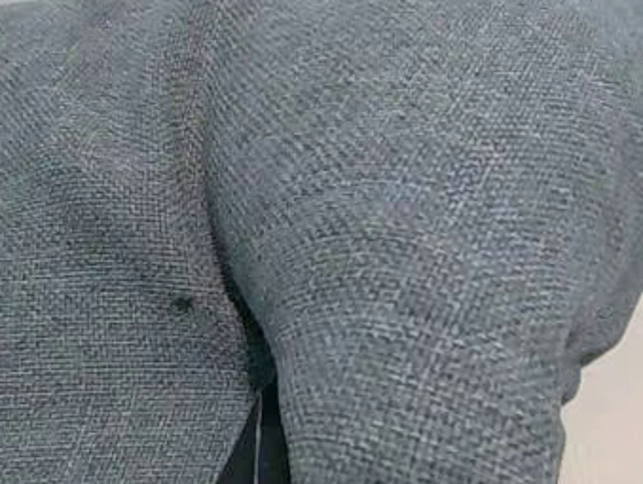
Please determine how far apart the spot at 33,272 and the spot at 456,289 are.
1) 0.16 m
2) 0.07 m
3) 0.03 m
2) 0.07 m
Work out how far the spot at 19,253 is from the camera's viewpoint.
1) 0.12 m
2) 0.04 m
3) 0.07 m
1) 0.12 m
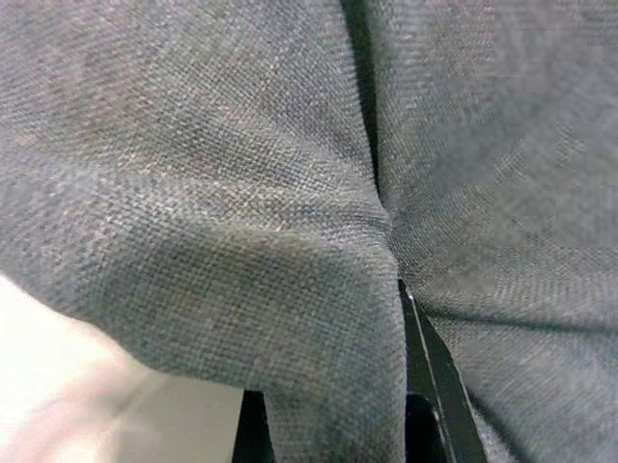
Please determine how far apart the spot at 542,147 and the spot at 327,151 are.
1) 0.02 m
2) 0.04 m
2) 0.04 m
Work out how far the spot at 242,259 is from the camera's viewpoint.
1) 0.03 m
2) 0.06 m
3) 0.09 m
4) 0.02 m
2) 0.06 m
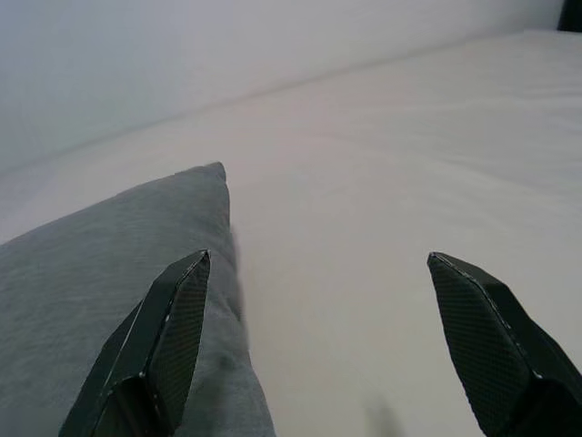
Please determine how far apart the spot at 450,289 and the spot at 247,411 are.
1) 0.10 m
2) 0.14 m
1) 0.10 m
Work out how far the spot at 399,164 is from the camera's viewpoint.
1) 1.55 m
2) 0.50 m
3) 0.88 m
2) 0.50 m
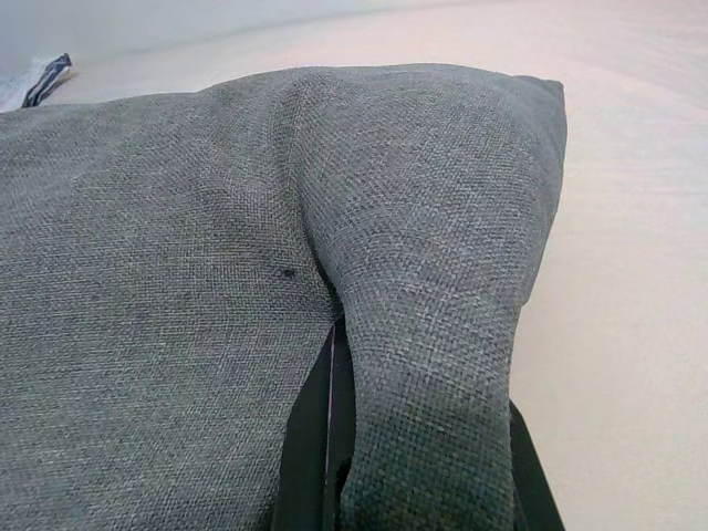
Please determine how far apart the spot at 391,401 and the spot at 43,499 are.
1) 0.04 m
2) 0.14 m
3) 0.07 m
3) 0.07 m
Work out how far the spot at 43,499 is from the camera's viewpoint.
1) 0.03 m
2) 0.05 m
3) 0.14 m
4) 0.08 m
4) 0.08 m
